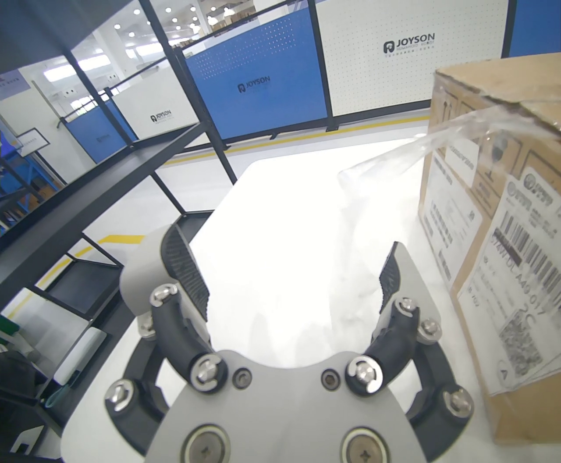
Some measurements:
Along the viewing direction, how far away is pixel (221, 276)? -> It's roughly 29.9 cm from the lens.
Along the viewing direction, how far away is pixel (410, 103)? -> It's roughly 196.2 cm from the lens.
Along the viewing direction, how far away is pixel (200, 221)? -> It's roughly 91.4 cm from the lens.
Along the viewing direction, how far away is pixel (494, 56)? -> It's roughly 148.4 cm from the lens.
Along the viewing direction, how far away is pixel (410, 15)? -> It's roughly 150.4 cm from the lens.
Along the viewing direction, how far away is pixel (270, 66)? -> It's roughly 207.5 cm from the lens.
